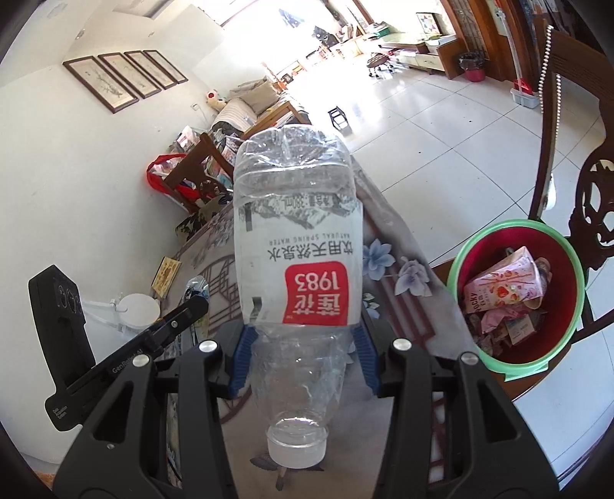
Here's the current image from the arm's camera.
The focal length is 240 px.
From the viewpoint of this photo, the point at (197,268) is 67.5 centimetres away.
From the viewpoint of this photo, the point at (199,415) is 4.5 centimetres away.
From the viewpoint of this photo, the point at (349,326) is 9.2 centimetres away.
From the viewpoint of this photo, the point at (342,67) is 345.0 centimetres away.
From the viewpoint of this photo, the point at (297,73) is 434.6 centimetres away.
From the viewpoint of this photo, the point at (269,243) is 8.9 centimetres away.
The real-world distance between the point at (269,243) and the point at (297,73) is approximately 569.1 centimetres.
